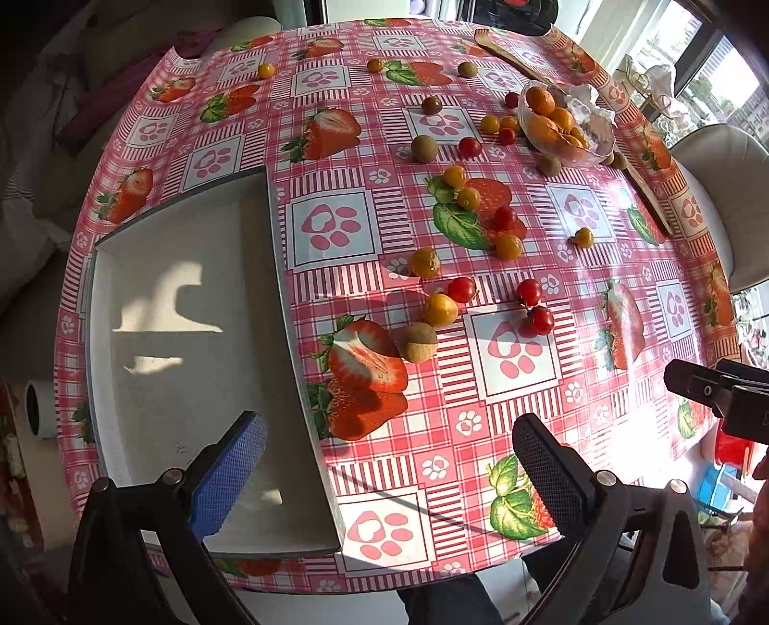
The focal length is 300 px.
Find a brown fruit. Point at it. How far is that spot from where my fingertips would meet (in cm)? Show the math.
Where the fingertips would meet: pixel (386, 405), depth: about 13.1 cm
Brown fruit: pixel (417, 339), depth: about 20.0 cm
Ahead = object depth - fingertip depth = 20.0 - 13.1 = 6.9 cm
Right of the fingertips: about 2.1 cm
Down from the fingertips: about -2.7 cm
Total distance = sqrt(ahead^2 + right^2 + down^2) = sqrt(6.9^2 + 2.1^2 + (-2.7)^2) = 7.7 cm
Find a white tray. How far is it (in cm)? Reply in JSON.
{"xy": [188, 345], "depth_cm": 20.3}
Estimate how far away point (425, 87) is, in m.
0.28
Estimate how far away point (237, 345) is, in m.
0.21
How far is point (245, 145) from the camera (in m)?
0.25
